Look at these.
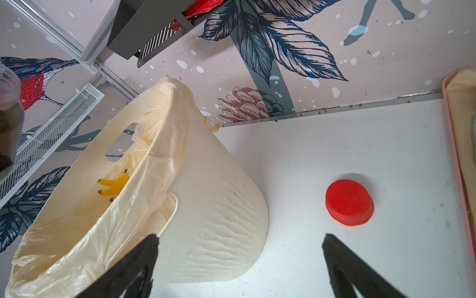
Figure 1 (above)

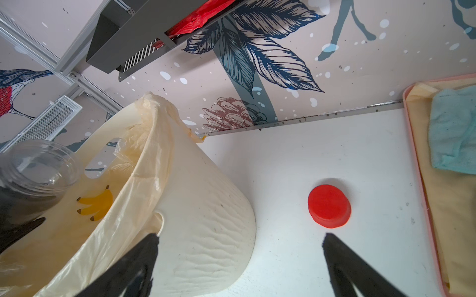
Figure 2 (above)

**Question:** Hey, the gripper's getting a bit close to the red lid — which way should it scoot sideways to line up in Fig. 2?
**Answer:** right

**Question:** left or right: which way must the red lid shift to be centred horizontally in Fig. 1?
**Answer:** left

